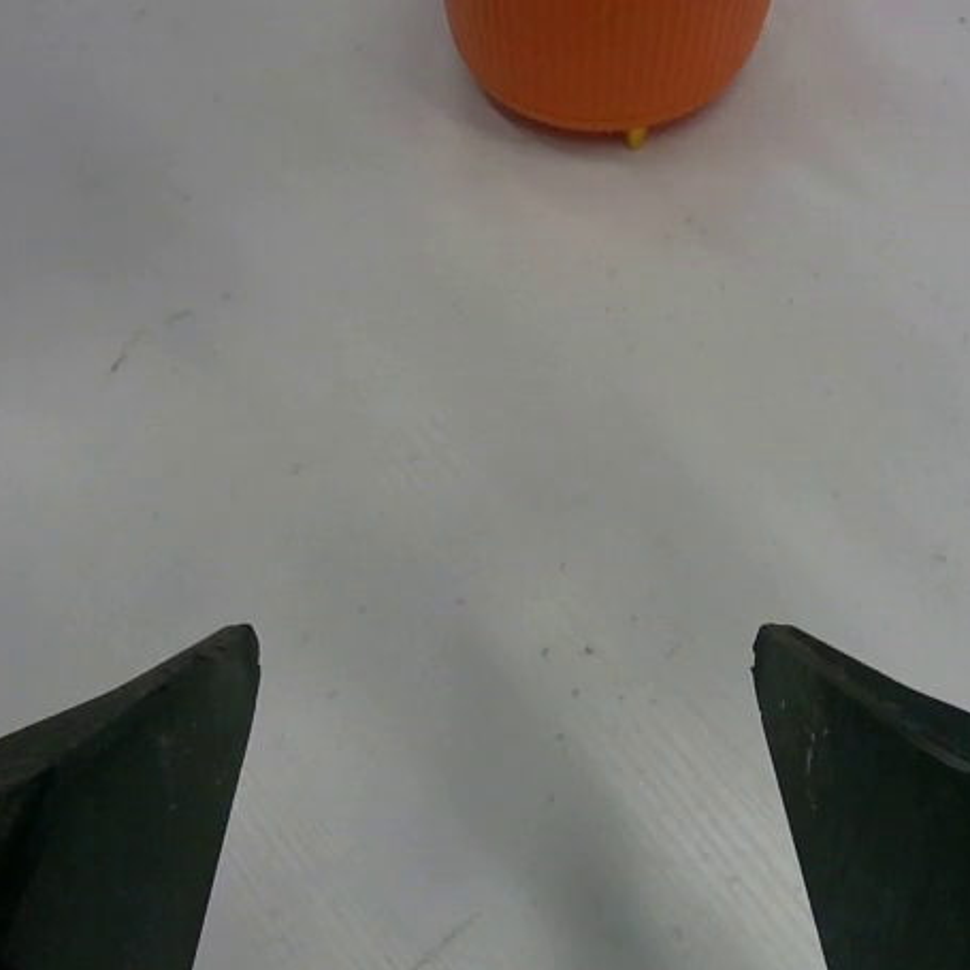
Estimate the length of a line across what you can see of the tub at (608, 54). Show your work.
Real size ≈ 11.7 cm
Opposite edges: (470, 74), (738, 74)
Size in pixels = 738 - 470 = 268 px
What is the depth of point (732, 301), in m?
0.349
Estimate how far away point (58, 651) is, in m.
0.307
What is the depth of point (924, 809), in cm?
8.9
